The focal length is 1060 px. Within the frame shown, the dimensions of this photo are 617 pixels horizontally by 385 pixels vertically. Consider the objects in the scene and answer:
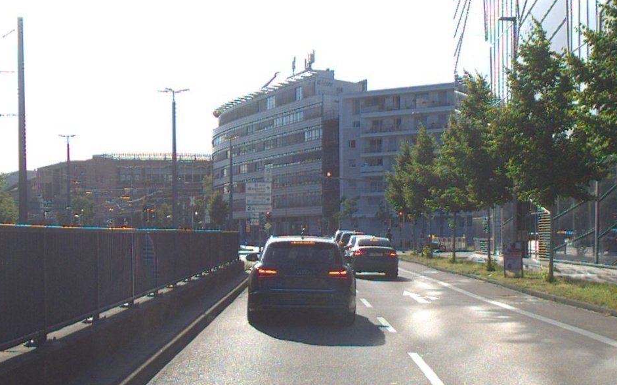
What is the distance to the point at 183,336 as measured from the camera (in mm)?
13699

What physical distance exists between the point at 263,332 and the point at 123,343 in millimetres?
3050

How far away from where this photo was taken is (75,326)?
9900 mm

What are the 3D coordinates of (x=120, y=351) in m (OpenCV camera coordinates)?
(-1.98, 1.59, 11.10)

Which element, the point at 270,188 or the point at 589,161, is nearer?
the point at 589,161

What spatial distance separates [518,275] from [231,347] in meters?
20.6

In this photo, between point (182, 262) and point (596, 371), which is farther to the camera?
point (182, 262)

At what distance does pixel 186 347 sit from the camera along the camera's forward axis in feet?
41.9

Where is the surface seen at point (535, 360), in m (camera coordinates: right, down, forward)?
(2.58, 1.82, 11.95)

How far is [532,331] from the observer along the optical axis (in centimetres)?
1520

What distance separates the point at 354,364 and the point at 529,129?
21245 mm

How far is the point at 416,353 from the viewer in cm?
1245

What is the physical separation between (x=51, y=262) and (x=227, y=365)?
2416 mm

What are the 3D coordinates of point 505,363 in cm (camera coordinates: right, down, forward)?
(223, 185, 1191)

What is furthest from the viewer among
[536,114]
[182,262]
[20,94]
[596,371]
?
[20,94]

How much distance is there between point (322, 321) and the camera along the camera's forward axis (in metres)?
16.6

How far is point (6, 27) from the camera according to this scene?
134 feet

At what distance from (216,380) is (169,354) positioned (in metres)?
1.93

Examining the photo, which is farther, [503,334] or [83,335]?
[503,334]

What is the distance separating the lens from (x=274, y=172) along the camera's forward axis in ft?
259

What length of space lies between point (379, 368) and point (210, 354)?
6.77ft

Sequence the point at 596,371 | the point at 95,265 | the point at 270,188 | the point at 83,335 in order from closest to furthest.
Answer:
the point at 83,335, the point at 596,371, the point at 95,265, the point at 270,188

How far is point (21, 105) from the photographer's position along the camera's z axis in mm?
40739
